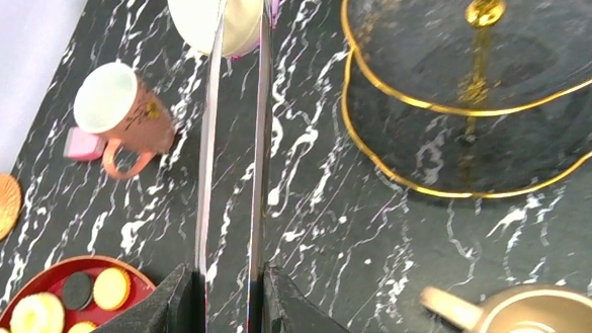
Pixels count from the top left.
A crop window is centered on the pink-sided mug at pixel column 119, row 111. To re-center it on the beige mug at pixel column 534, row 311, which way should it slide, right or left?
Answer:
right
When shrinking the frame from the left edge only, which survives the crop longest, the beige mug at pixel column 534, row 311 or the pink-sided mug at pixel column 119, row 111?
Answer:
the beige mug
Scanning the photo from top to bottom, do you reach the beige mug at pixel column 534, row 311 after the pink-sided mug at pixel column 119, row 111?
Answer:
yes
